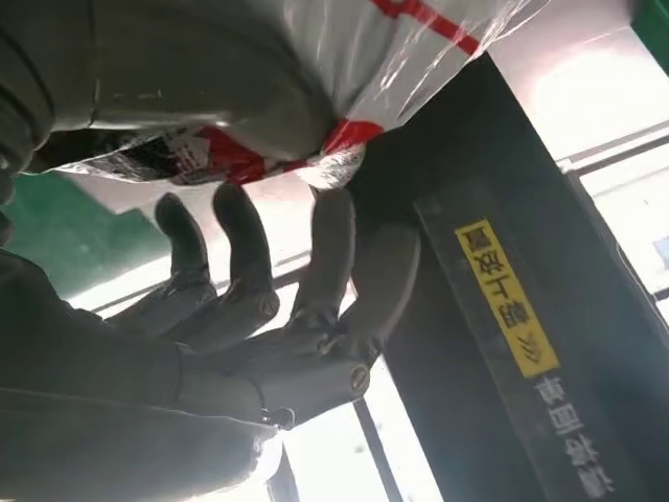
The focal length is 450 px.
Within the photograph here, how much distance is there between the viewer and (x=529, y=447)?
0.742ft

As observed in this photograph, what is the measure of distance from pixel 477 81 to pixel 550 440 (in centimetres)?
20.6

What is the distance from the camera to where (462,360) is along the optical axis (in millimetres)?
239

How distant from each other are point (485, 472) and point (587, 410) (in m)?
0.061

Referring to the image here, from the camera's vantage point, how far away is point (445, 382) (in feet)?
0.778

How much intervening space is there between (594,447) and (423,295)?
0.112 m

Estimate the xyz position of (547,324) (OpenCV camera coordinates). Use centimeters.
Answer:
(11.3, 3.9, 24.1)

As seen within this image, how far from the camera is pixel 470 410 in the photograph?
23.3 centimetres

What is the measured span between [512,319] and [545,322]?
1.7 cm

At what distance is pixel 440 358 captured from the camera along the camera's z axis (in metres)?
0.240

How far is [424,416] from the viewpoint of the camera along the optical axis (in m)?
0.233

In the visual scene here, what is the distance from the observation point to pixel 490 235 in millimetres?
254

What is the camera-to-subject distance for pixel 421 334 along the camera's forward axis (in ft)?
0.800

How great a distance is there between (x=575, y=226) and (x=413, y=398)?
0.131m

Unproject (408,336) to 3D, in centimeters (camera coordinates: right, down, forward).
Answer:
(4.0, 4.6, 24.4)

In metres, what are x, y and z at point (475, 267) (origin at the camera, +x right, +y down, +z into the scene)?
(0.078, 0.009, 0.251)

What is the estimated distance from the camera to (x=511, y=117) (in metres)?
0.269
